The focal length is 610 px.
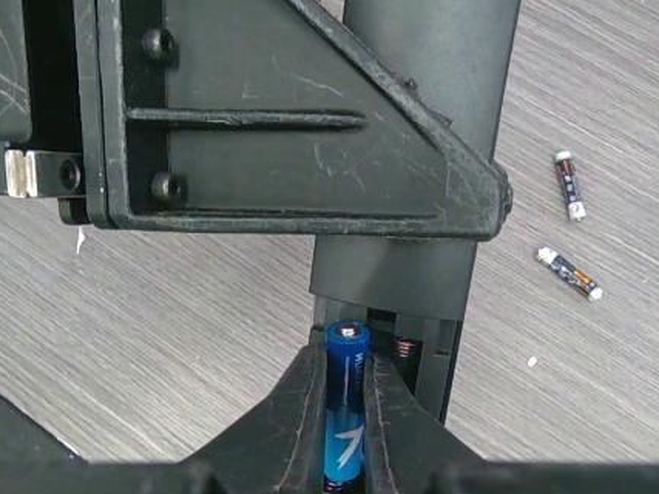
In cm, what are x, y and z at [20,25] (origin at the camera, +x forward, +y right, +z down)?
(12.1, -5.9, -4.2)

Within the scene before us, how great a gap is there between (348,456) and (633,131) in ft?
1.05

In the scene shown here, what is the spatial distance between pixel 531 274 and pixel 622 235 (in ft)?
0.20

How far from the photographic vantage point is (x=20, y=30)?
12.1 centimetres

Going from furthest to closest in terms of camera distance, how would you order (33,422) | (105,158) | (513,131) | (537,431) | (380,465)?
(513,131)
(33,422)
(537,431)
(105,158)
(380,465)

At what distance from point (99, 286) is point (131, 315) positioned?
0.03 meters

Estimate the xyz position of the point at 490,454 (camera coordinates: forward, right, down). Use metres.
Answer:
(0.322, 0.089, 0.115)

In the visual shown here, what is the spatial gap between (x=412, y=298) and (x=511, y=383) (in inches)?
8.70

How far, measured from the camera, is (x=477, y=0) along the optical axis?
0.13m

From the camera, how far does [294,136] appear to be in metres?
0.13

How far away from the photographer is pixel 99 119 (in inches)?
4.94

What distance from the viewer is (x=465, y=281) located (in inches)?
5.44

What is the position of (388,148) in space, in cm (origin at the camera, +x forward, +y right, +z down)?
(12.8, 1.2, -2.0)

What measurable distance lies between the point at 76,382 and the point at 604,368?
0.30 metres

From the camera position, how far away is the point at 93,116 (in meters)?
0.13

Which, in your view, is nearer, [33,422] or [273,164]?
[273,164]

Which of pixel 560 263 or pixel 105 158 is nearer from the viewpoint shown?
pixel 105 158

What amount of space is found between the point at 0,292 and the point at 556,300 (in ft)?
1.08

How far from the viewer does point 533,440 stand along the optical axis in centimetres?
32.3

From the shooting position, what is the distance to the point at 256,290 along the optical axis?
35.7cm

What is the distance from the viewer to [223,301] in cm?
35.7

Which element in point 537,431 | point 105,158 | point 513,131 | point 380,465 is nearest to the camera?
point 380,465

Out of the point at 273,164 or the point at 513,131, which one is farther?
the point at 513,131
